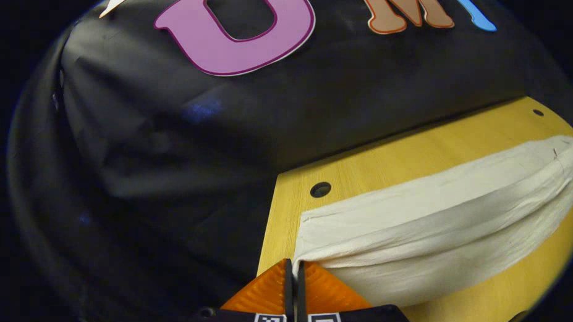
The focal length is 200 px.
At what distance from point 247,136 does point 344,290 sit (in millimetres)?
492

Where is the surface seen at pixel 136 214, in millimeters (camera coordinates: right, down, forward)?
(-457, 170, 448)

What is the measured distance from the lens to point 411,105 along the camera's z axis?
426mm

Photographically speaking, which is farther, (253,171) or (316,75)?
(253,171)

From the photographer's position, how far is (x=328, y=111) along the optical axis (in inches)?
19.18

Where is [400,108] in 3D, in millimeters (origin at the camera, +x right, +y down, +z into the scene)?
(295, -163, 443)

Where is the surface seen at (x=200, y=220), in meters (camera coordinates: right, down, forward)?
(-0.279, 0.211, 0.566)

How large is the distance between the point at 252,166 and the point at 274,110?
210 mm

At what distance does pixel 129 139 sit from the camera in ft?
1.363

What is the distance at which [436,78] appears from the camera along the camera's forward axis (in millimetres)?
345

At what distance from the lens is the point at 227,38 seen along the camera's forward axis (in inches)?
13.23

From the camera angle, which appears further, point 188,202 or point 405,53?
point 188,202

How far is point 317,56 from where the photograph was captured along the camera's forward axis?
0.380 meters

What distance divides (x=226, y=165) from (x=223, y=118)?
0.164 m

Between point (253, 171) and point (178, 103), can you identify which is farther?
point (253, 171)

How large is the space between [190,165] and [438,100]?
71.6cm

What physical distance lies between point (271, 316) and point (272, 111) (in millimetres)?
479

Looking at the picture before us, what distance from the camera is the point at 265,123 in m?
0.507

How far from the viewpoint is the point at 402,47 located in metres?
0.321

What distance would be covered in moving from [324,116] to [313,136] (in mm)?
72

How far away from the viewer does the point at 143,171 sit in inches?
17.76
